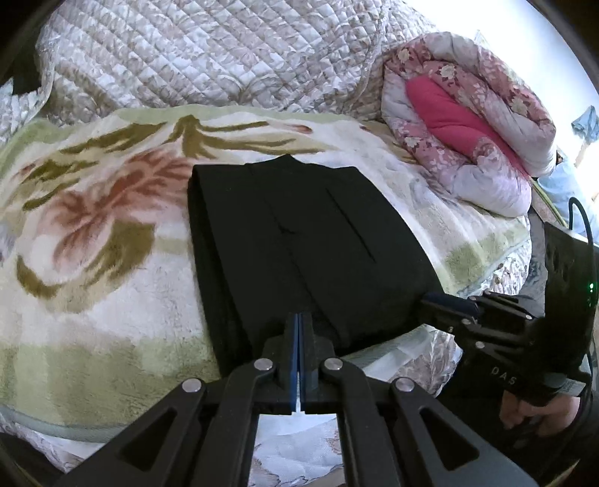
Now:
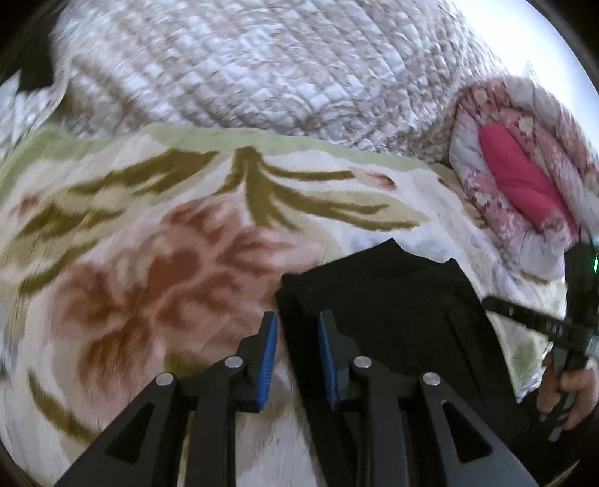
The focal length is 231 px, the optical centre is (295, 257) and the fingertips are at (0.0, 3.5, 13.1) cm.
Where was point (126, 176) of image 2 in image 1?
[100, 141]
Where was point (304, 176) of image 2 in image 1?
[228, 128]
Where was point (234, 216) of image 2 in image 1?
[171, 153]
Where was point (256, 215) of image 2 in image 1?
[187, 153]
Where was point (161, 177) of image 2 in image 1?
[125, 141]
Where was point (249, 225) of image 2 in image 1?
[180, 156]
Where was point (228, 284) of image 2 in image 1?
[159, 183]
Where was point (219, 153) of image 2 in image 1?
[167, 122]
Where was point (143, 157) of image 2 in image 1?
[113, 129]
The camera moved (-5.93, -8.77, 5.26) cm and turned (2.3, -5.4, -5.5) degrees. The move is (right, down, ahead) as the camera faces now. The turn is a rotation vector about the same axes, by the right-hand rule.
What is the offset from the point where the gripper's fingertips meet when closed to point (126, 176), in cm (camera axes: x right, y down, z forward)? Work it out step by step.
Match in image 1: (100, 141)
Lens distortion: too large to triangulate
Estimated depth ≈ 16.1 cm
Right of the camera ≈ -15.6 cm
Down from the camera ≈ -7.5 cm
Offset = (right, down, depth) − fingertips = (-15.6, -7.5, 16.1) − (0.0, 3.5, 13.1) = (-15.6, -11.0, 3.0) cm
Between the fingers? no
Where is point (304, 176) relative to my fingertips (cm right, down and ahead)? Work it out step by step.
Match in image 1: (228, 128)
Lens distortion: too large to triangulate
Estimated depth ≈ 23.7 cm
Right of the camera ≈ 0.9 cm
Down from the camera ≈ -8.6 cm
Offset = (right, down, depth) − fingertips = (0.9, -8.6, 23.7) − (0.0, 3.5, 13.1) = (0.9, -12.1, 10.6) cm
Between the fingers? no
